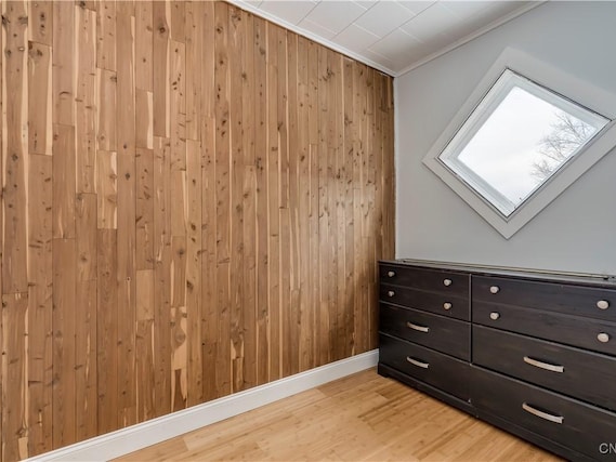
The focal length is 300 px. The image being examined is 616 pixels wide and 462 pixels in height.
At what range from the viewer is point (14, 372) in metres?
1.32

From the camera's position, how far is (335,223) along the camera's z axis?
2450 millimetres

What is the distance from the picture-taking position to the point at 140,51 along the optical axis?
1639 millimetres

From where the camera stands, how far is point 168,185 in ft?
5.62

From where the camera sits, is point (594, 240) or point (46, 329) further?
point (594, 240)

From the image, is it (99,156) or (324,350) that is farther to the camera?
(324,350)

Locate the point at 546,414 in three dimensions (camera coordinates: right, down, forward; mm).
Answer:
(1261, 978, 1632)

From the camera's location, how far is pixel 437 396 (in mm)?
2103

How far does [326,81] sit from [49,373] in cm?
257

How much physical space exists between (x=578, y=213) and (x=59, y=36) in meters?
3.03

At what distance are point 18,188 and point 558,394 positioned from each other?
287 centimetres

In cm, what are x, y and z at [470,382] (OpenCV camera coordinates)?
(103, 97, 194)

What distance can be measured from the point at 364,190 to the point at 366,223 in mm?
288

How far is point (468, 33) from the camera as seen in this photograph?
2324 mm

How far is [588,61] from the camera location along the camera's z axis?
1831 millimetres

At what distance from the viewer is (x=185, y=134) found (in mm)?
1775

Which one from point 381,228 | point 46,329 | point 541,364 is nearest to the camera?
point 46,329

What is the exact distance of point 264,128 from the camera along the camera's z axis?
2.08 metres

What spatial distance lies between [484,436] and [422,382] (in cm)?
49

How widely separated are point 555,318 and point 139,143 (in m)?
2.45

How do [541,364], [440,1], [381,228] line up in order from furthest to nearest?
[381,228] → [440,1] → [541,364]

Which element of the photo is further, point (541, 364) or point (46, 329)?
point (541, 364)

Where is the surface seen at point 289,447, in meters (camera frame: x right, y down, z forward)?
(-0.11, 1.20, 1.64)
